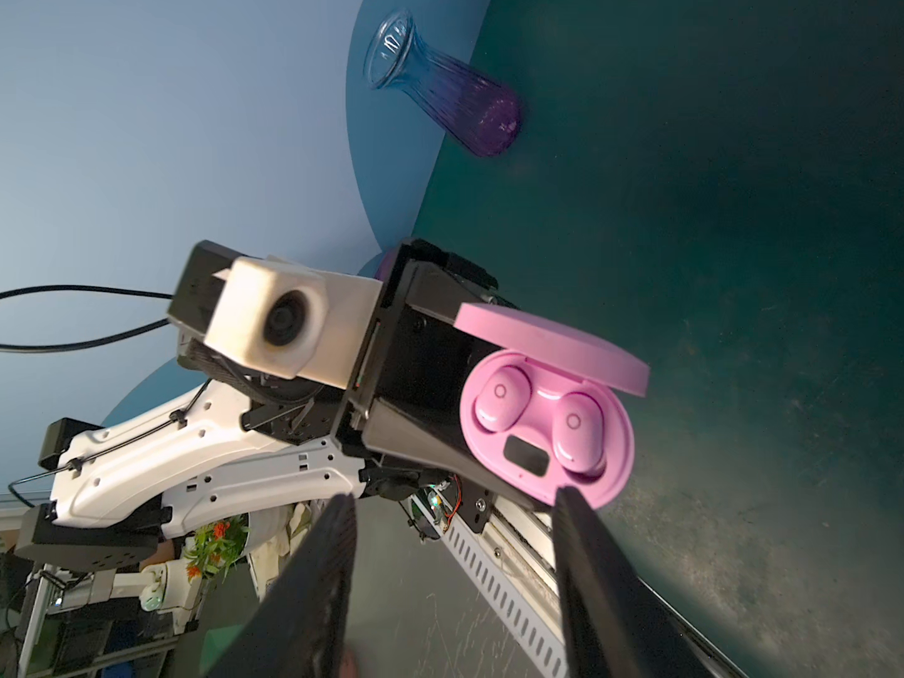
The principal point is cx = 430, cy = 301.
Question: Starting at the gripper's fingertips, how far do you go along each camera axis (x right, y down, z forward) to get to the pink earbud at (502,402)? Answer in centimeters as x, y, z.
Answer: (2.0, -1.3, 4.2)

